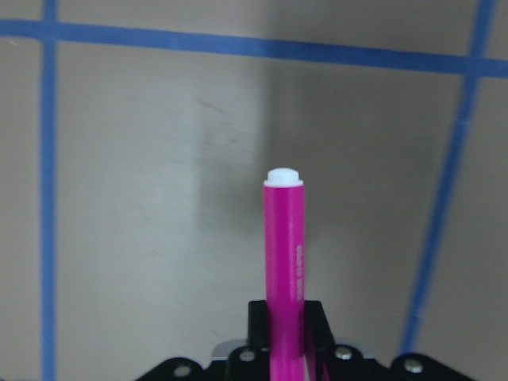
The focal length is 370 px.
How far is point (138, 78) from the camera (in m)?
0.203
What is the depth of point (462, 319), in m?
0.246
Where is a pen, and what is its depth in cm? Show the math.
Location: (284, 190)
Edge pixels: (266, 274), (303, 274)
Size in the image = 303 - 266 = 37 px
Physical size ≈ 1.5 cm
Depth = focal length × physical size / size in the image = 370 × 1.5 / 37 = 15.0 cm
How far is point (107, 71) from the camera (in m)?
0.202
